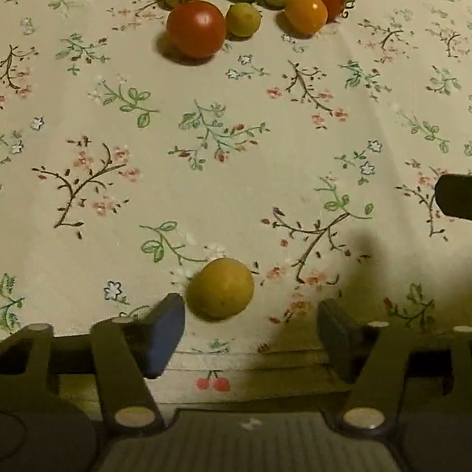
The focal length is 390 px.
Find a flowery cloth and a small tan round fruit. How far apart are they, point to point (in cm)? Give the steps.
Flowery cloth: pixel (37, 165), depth ~ 17.9 cm
Small tan round fruit: pixel (220, 292), depth ~ 15.7 cm
Offset in the image plane ~ 11.4 cm
Depth offset = 17.9 - 15.7 = 2.2 cm
Straight-line distance = sqrt(offset in the image plane**2 + depth offset**2) = sqrt(11.4**2 + 2.2**2) = 11.6 cm
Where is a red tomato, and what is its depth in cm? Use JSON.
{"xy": [197, 31], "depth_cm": 21.8}
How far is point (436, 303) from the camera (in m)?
0.188
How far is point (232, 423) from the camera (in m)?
0.060
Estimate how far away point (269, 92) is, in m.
0.238
